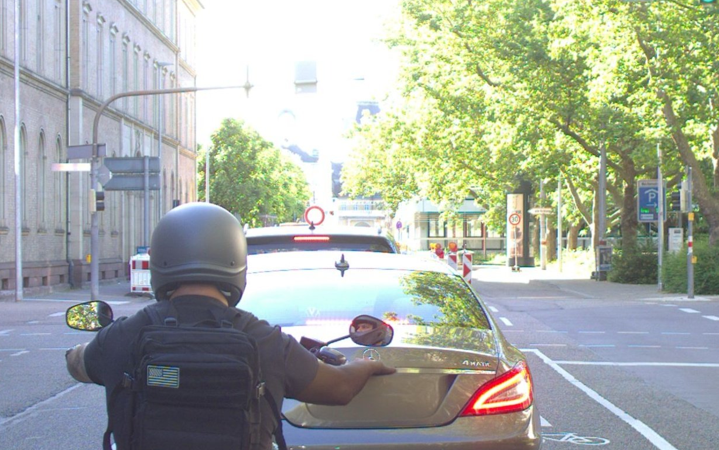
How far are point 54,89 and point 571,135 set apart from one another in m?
23.7

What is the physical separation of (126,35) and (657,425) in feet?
174

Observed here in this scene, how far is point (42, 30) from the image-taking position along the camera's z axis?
2127 inches

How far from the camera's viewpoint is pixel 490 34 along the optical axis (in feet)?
244

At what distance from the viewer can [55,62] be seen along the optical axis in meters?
55.4

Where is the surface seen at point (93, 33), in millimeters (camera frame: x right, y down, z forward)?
(-8039, -5763, 60885)

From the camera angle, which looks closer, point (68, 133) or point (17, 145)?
point (17, 145)

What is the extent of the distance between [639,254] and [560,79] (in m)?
6.90

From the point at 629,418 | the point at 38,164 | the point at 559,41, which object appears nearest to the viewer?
the point at 629,418

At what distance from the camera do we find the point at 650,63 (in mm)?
55490

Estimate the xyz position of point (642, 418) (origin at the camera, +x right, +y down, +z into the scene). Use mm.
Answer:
(2400, 1623, 16943)

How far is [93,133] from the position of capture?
60.9 metres

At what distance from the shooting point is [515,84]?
76652mm

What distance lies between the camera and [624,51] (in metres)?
57.9

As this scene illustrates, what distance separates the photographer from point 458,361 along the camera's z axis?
9.18 m

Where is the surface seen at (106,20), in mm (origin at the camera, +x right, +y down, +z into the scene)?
(-7974, -6418, 63628)

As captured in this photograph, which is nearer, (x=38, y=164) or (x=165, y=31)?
(x=38, y=164)

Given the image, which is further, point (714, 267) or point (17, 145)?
point (714, 267)

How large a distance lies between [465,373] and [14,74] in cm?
4148

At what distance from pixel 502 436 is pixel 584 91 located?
61395 mm

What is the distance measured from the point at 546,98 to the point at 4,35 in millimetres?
30834

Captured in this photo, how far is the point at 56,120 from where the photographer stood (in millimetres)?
55477

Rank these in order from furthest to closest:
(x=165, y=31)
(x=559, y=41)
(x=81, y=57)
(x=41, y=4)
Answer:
(x=165, y=31)
(x=559, y=41)
(x=81, y=57)
(x=41, y=4)
